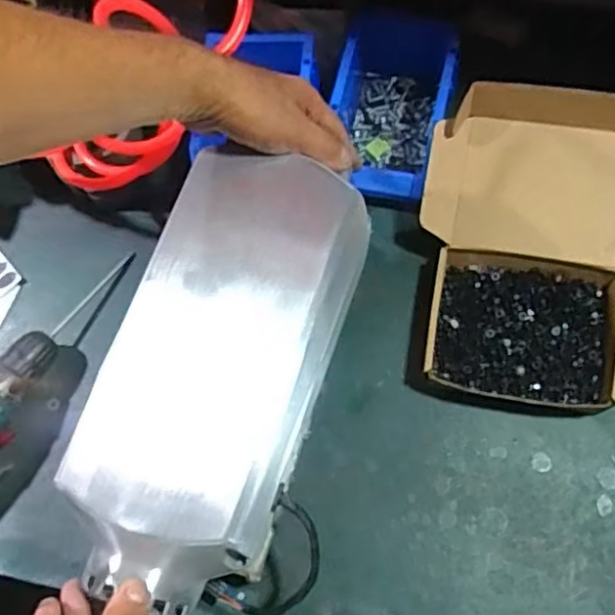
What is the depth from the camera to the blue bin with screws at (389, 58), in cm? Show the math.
Edges: (408, 15), (366, 198)
Physical size across the view ≈ 19.8 cm
Size in the image = sqrt((408 - 366)^2 + (198 - 15)^2) = 188 px
Focal length ≈ 630 px
Depth = focal length * physical size / size in the image = 630 * 19.8 / 188 = 66.4 cm
